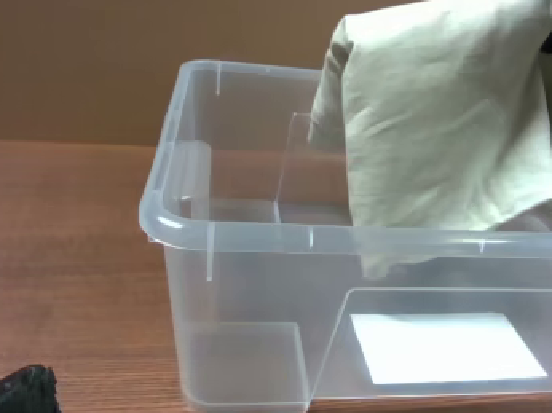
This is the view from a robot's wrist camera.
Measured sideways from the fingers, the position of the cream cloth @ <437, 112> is 8.3 cm right.
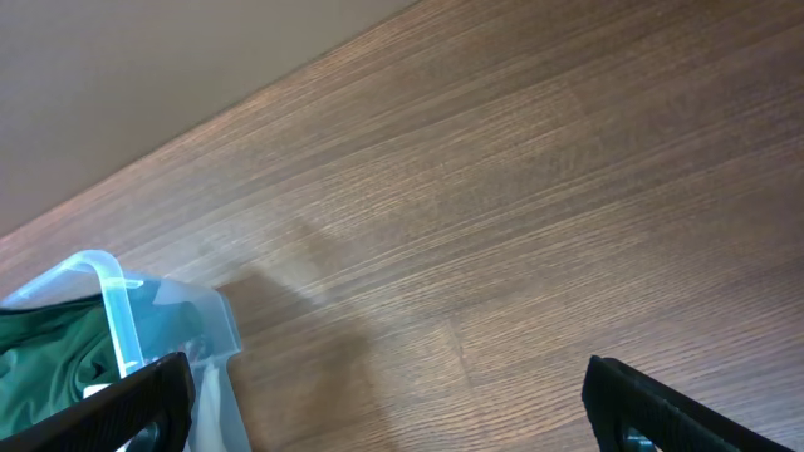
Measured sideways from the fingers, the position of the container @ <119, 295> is 12.6 cm left.
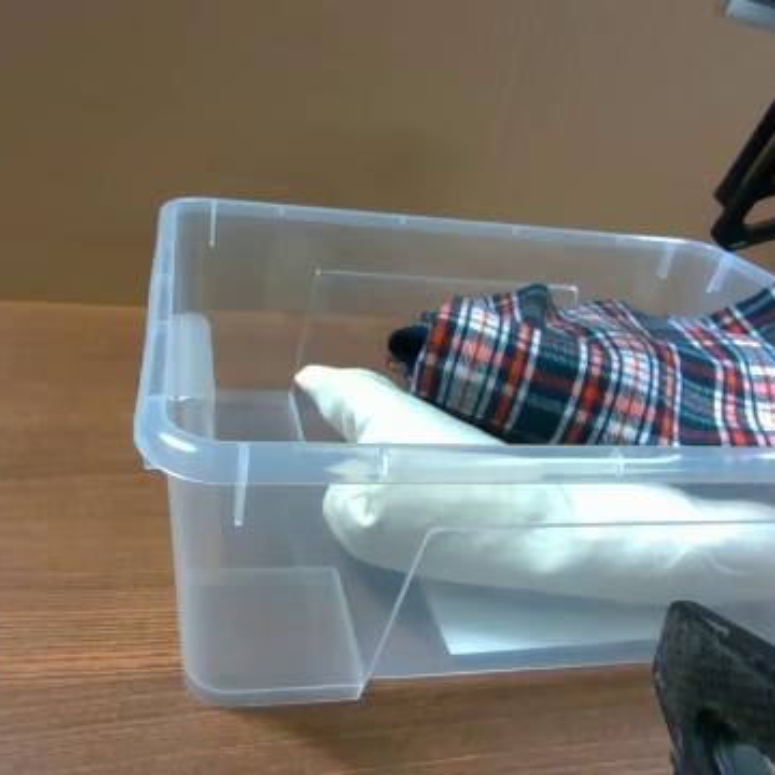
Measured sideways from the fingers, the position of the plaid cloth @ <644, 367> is 14.2 cm right.
